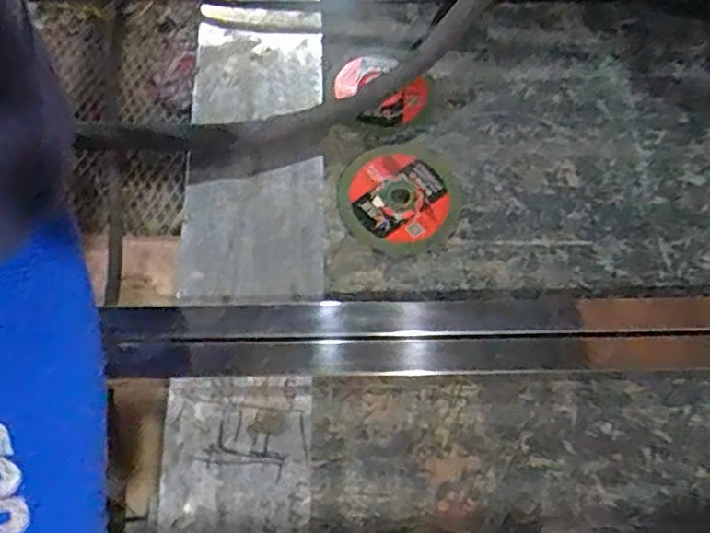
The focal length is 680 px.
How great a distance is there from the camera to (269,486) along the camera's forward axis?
46.0 centimetres

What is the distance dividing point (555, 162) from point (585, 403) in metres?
0.214

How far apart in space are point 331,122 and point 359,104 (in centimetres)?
2.9

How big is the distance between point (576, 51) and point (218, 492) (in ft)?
1.686

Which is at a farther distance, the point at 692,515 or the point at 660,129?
the point at 660,129

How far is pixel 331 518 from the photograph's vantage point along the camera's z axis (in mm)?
455

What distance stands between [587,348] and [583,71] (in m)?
0.299

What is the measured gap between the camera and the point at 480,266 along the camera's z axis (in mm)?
547

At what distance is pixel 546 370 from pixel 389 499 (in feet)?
0.456

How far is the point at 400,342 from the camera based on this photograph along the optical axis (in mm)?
471

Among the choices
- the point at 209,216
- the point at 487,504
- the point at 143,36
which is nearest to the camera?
the point at 487,504

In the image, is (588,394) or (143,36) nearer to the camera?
(588,394)

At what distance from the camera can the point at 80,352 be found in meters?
0.343

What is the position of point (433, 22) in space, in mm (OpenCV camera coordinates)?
(74, -231, 645)

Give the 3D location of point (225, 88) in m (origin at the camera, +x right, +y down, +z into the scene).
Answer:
(-0.114, -0.156, 0.592)

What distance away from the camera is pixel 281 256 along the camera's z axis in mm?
529

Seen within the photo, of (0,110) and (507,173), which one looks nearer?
(0,110)

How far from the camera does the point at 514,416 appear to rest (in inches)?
19.57

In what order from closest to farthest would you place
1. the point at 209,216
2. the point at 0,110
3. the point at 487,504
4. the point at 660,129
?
the point at 0,110 → the point at 487,504 → the point at 209,216 → the point at 660,129

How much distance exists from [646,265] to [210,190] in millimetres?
362

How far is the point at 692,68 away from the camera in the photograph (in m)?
0.667

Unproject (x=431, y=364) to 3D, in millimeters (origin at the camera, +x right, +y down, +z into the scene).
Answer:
(52, 67, 468)

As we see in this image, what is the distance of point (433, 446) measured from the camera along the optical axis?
1.588 feet
